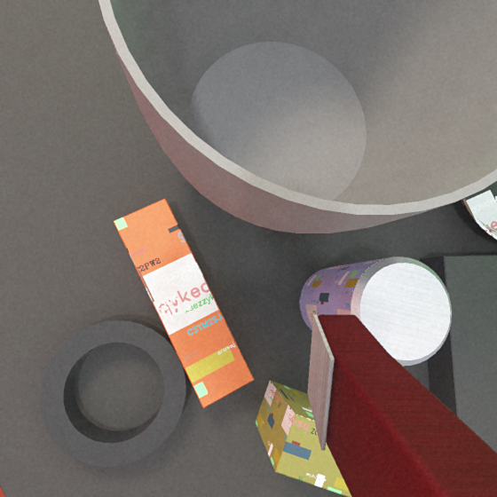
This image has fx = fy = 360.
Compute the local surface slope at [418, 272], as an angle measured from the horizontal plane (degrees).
1 degree
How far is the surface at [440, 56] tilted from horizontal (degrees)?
82 degrees
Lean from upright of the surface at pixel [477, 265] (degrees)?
90 degrees
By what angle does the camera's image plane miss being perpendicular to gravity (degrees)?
10 degrees
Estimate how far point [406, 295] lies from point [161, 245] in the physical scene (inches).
7 inches
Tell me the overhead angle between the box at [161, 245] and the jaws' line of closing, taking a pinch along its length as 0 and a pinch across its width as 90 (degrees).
63 degrees
